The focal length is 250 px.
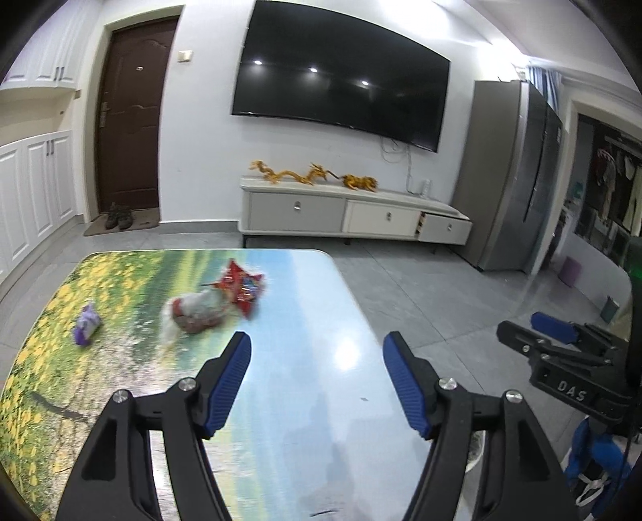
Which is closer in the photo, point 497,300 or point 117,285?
point 117,285

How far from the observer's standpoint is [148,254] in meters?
0.429

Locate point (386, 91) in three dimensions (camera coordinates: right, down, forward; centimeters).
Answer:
(47.6, -124.0, 132.7)

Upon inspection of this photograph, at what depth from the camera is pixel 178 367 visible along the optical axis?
24.0 centimetres

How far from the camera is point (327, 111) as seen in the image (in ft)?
4.389

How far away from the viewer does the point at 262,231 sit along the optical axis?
1.421 m

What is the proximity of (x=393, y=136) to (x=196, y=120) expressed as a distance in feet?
4.410

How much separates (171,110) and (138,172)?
0.937 meters

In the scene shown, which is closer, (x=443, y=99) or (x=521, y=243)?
(x=443, y=99)

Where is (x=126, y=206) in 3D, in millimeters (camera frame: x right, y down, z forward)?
(-1612, -532, 1561)

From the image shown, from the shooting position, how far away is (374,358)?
303 mm

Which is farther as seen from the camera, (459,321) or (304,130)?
(304,130)

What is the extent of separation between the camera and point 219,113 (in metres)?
1.227

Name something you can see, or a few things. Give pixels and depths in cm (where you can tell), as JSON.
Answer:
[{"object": "crumpled clear bag", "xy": [197, 309]}, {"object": "picture-printed table", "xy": [305, 361], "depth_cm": 28.6}, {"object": "red snack wrapper", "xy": [241, 287], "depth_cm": 35.0}, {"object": "small purple wrapper", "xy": [86, 323]}, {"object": "TV cabinet", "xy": [352, 217], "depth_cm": 154.0}]

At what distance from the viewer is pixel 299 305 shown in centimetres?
37.6

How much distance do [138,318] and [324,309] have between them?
287 mm

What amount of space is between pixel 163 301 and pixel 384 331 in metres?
0.902

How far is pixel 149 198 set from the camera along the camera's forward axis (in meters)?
1.855
